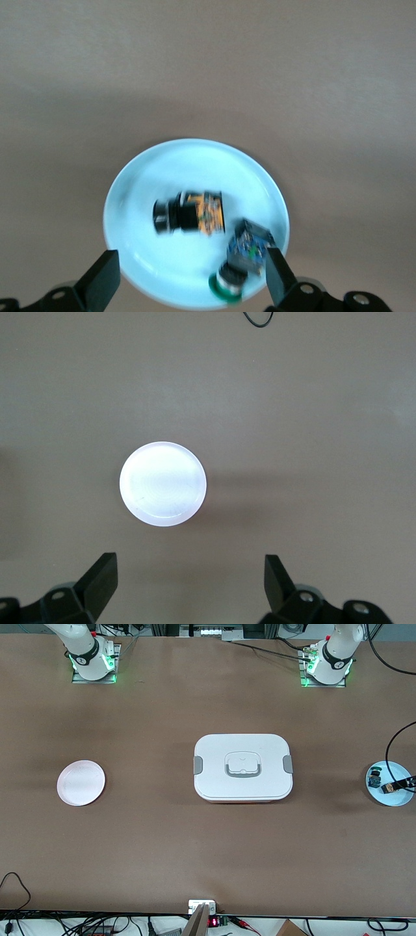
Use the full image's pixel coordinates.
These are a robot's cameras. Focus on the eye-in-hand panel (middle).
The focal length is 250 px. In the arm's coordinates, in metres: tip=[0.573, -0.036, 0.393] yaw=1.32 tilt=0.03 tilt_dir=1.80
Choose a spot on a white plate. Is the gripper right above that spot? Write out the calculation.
White plate: at (163, 483)
Going straight down, the gripper lands at: (198, 478)
Gap right in the image ≈ -0.078 m
Gap up in the image ≈ -0.012 m
Image right, in the arm's axes = (cos(yaw), sin(yaw)) = (cos(1.32), sin(1.32)) = (0.248, 0.969)
Image up, in the arm's axes = (-sin(yaw), cos(yaw)) = (-0.969, 0.248)
Move = gap right × image right + gap up × image up = -0.078 × (0.248, 0.969) + (-0.012) × (-0.969, 0.248) = (-0.008, -0.079) m
Goal = tip + move = (0.573, -0.036) + (-0.008, -0.079) = (0.565, -0.115) m
Distance to move = √((-0.008)² + (-0.079)²) = 0.079 m
Lined up (within 0.02 m)? 0.079 ≥ 0.02, so no
